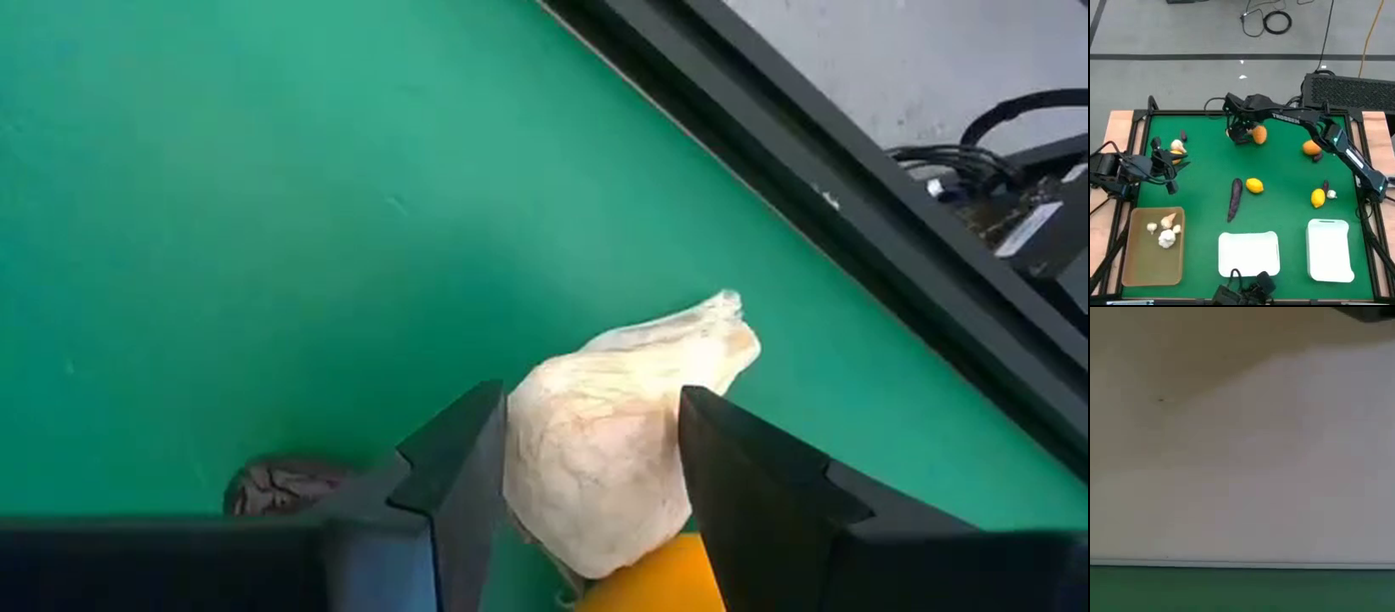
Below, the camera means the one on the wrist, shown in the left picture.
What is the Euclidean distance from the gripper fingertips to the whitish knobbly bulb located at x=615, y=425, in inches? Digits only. 0.3
